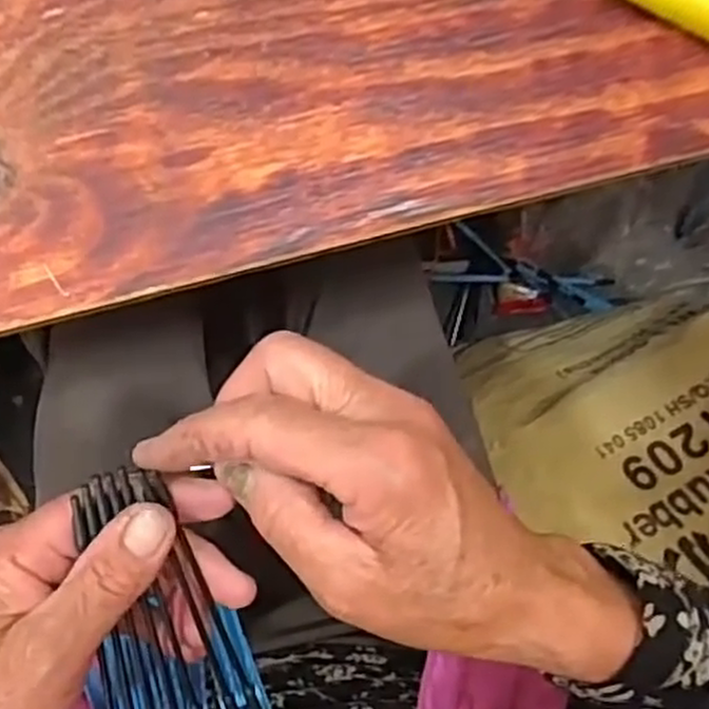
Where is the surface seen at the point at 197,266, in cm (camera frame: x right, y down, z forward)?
(-6.1, -3.1, 31.2)

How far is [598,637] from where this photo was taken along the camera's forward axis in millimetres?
272

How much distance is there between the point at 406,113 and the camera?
332 mm

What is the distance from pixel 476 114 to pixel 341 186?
0.057 metres

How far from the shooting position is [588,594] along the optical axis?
276mm

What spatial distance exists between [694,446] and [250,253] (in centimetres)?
65.9

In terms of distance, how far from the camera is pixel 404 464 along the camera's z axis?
0.250 m

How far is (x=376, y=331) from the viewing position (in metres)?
0.537

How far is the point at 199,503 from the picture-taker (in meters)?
0.278

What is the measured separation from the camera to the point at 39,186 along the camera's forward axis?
303mm

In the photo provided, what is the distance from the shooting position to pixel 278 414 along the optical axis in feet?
0.830

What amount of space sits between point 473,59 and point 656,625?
0.213 m

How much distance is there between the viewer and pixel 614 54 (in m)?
0.351

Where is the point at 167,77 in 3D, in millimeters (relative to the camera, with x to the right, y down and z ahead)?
(-72, -97, 316)

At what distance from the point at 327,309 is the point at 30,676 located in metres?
0.371

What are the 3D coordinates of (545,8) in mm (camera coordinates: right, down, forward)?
(65, -120, 348)

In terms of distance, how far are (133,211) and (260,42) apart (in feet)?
0.249
